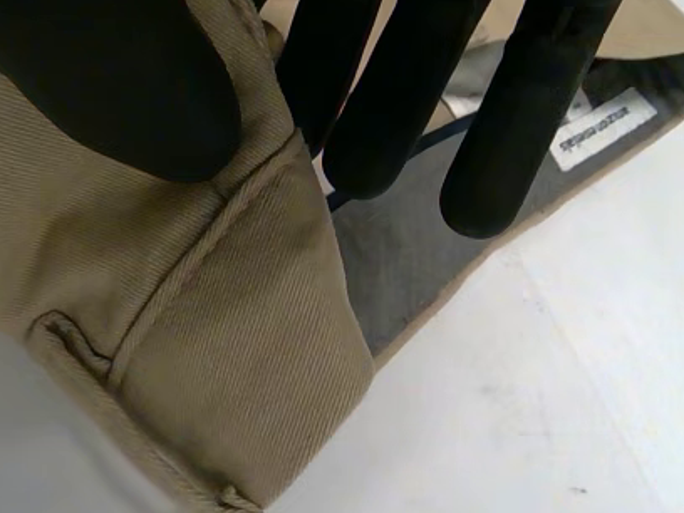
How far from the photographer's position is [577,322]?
0.829 feet

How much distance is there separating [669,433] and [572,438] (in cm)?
5.6

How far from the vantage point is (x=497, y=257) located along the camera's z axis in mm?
240

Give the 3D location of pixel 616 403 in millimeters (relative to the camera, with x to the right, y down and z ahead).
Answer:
(97, 52, 249)

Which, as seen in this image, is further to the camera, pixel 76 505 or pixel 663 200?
pixel 663 200

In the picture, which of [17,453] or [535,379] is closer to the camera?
[17,453]

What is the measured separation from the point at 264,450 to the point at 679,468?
0.606 feet

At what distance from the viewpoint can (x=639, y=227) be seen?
0.30 metres

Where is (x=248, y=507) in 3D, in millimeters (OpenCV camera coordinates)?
(-20, 53, 142)

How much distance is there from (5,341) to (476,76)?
192 millimetres

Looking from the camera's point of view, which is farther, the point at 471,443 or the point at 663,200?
the point at 663,200

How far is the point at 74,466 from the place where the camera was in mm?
136

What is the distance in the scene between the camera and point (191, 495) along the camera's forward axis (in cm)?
13.9

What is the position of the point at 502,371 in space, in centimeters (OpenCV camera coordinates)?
(5.1, 3.6, 22.1)

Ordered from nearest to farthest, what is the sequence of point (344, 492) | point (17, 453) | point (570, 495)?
point (17, 453) → point (344, 492) → point (570, 495)

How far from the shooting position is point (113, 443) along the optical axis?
0.461 ft

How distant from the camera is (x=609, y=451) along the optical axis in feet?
0.78

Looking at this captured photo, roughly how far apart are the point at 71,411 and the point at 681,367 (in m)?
0.24

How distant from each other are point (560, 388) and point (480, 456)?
0.158ft

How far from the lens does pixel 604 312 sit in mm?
265

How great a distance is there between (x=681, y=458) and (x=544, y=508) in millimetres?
80

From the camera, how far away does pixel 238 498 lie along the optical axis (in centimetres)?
14.1

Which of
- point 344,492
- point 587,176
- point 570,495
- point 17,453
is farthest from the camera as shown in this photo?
point 587,176
